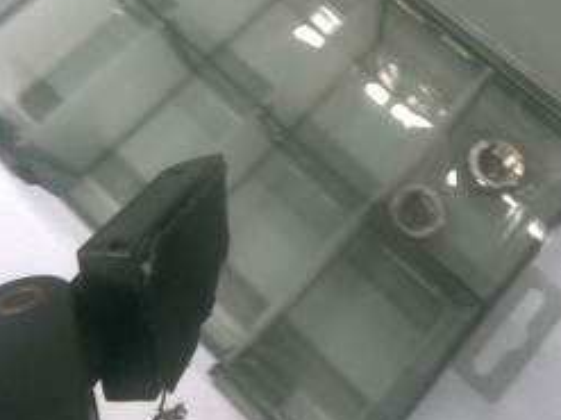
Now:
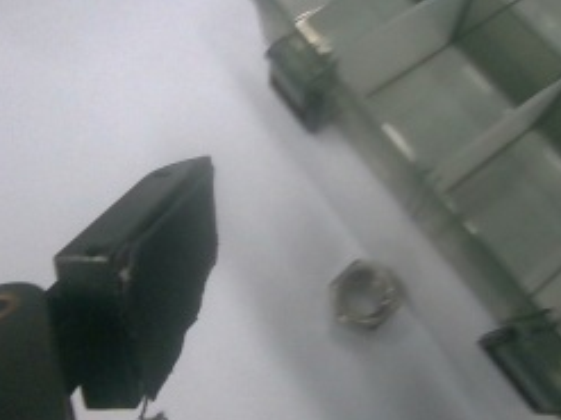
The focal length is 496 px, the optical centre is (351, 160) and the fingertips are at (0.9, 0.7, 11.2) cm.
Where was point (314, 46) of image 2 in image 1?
[13, 125]
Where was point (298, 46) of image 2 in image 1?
[1, 128]
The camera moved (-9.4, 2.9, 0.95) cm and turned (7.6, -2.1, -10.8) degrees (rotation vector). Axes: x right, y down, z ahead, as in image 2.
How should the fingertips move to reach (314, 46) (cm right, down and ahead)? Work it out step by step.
In image 1: (13, 125)
Lens distortion: small
Without the rotation = (13, 125) rotated by (-7.6, 2.1, 10.8) degrees = (48, 131)
Shift in x = 48 - 314 = -266 px
Pixels from centre = 48 - 351 = -303 px
Depth = (focal length · move right - pixels from centre · move ahead) / shift = (496 · (-9.4) - (-303) · 0.95) / (-266) = (-4662.4 - (-287.85)) / (-266) = -4374.55 / (-266) = 16.4 cm
Right of the camera = (x - centre x) · depth / focal length = (314 - 351) · 16.4 / 496 = -1.2 cm
Down from the camera = (y - centre y) · depth / focal length = (46 - 160) · 16.4 / 496 = -3.8 cm
Offset = (right, down, depth) - fingertips = (-1.2, -3.8, 16.4) - (0.9, 0.7, 11.2) = (-2.1, -4.5, 5.2) cm
Would closing now pinch that exact spot? no
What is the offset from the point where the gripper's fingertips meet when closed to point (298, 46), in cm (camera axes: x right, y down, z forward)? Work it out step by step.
In image 1: (1, 128)
Lens distortion: small
Without the rotation = (1, 128) rotated by (-7.6, 2.1, 10.8) degrees = (36, 132)
Shift in x = 36 - 298 = -262 px
Pixels from centre = 36 - 351 = -315 px
Depth = (focal length · move right - pixels from centre · move ahead) / shift = (496 · (-9.4) - (-315) · 0.95) / (-262) = (-4662.4 - (-299.25)) / (-262) = -4363.15 / (-262) = 16.7 cm
Right of the camera = (x - centre x) · depth / focal length = (298 - 351) · 16.7 / 496 = -1.8 cm
Down from the camera = (y - centre y) · depth / focal length = (46 - 160) · 16.7 / 496 = -3.8 cm
Offset = (right, down, depth) - fingertips = (-1.8, -3.8, 16.7) - (0.9, 0.7, 11.2) = (-2.7, -4.5, 5.5) cm
Would closing now pinch that exact spot? no
